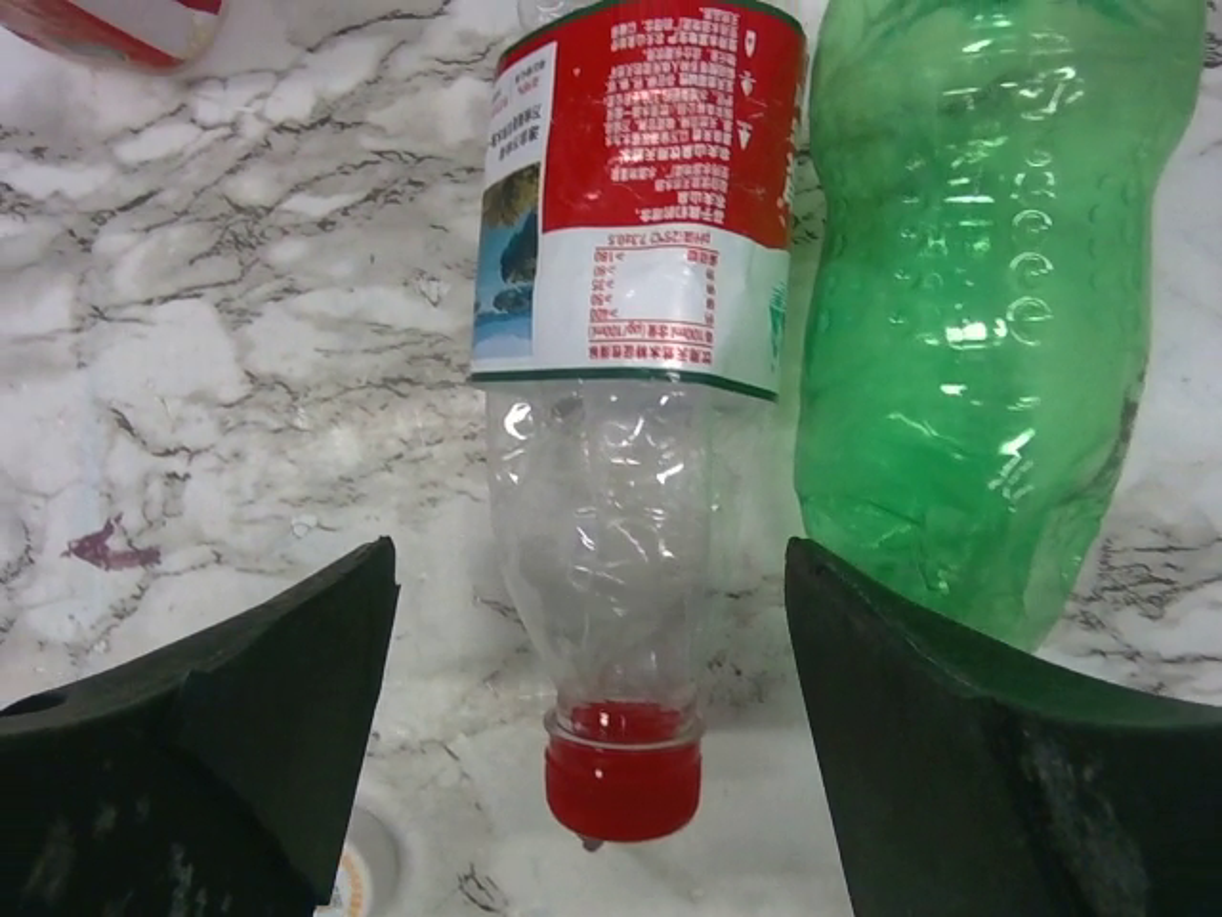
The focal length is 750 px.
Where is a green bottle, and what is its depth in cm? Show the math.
Pixel: (995, 138)
Edge pixels: (820, 270), (1148, 330)
Apparent span = √((1148 - 820)² + (330 - 270)²) = 333 px
Physical span ≈ 5.5 cm
Depth = focal length × physical span / apparent span = 750 × 5.5 / 333 = 12.4 cm
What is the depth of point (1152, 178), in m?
0.122
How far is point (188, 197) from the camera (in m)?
0.196
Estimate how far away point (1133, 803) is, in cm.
5.0
